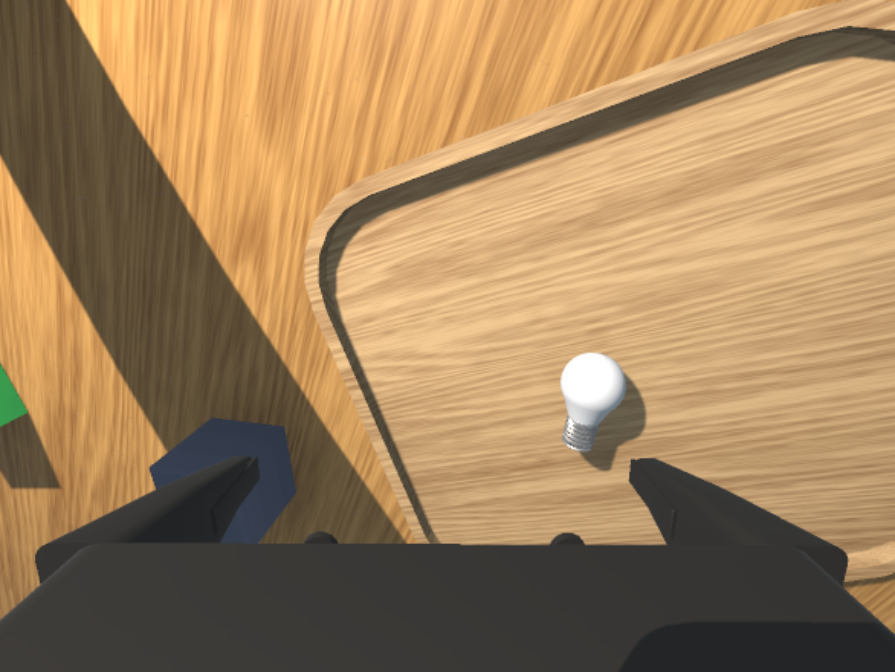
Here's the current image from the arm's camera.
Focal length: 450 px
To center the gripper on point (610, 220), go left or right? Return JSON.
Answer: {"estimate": "right"}
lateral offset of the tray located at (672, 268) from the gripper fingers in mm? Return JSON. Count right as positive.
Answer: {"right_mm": 89}
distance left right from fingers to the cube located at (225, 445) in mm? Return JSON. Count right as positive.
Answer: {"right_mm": -117}
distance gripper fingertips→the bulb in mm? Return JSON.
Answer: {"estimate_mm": 84}
